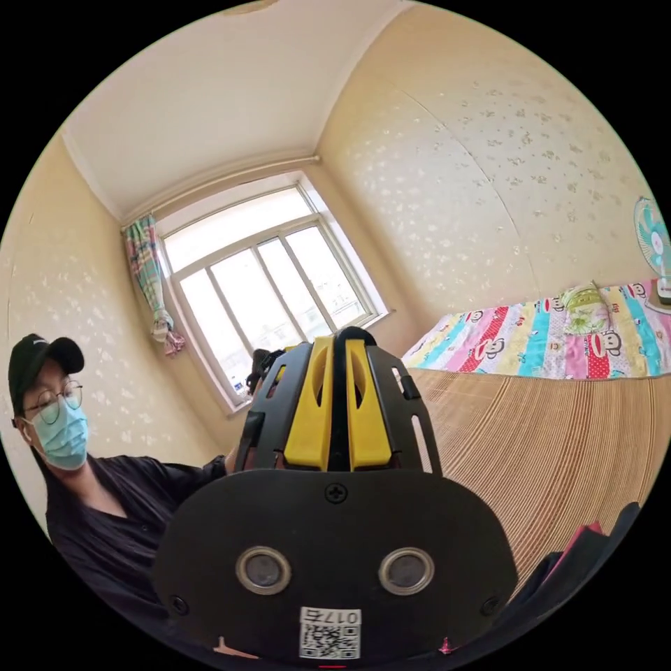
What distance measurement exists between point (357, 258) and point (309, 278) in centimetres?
44.1

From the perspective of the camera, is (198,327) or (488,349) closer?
(488,349)

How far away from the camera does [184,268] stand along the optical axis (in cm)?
118.4

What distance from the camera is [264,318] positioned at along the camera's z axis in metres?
1.419

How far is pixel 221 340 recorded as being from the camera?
4.216 ft

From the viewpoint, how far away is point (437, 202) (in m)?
0.951

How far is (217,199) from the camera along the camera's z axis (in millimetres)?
1168

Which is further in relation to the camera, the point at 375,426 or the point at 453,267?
the point at 453,267

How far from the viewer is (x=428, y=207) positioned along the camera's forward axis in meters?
1.025

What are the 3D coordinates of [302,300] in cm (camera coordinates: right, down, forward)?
(-27.3, -33.6, 153.6)

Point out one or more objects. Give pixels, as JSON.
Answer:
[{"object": "black pants", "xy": [573, 566]}, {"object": "window", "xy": [265, 279]}]

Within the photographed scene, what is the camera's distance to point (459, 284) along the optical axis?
118.1 centimetres

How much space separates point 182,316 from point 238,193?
1.104m

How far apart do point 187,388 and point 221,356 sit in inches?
13.22

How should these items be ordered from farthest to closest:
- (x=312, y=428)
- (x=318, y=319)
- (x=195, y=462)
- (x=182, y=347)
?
(x=318, y=319) > (x=182, y=347) > (x=195, y=462) > (x=312, y=428)

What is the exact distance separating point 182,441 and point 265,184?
1.991 meters

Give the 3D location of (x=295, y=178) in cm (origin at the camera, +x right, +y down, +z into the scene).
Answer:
(-39.2, -152.8, 143.8)

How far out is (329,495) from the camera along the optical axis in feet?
0.145
